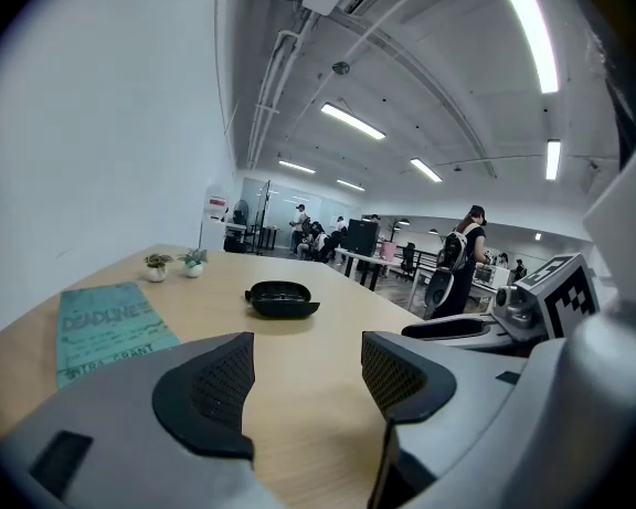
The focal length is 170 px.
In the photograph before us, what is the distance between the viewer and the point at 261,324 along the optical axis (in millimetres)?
328

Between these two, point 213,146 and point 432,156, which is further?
point 432,156

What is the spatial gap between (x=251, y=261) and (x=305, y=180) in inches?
198.32

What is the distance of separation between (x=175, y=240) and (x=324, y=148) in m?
5.11

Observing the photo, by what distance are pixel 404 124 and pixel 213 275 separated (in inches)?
170.83

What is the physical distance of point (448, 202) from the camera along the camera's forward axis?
4.31 metres

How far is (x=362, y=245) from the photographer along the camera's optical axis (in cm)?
233.3

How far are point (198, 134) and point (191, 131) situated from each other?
7.02 inches

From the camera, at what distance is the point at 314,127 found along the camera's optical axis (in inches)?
146.92

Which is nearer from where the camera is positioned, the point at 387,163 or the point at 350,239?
the point at 350,239

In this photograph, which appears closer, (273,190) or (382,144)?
(382,144)

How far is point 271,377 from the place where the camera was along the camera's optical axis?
20.5cm

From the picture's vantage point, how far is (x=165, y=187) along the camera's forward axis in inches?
28.82

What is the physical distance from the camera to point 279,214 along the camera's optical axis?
5137 millimetres

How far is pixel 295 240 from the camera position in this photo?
197.76 inches

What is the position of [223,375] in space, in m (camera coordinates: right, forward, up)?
(-0.043, 0.061, -0.057)

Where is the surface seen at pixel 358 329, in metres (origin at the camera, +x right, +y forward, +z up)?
(0.100, 0.389, -0.186)

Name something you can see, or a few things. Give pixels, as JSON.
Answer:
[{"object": "case", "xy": [281, 297]}]
